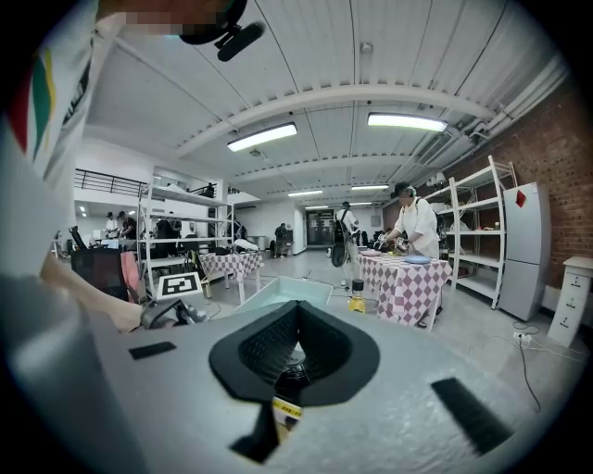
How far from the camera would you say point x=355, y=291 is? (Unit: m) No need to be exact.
0.4 m.
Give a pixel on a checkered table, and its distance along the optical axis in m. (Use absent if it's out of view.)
x=397, y=279, 0.9 m
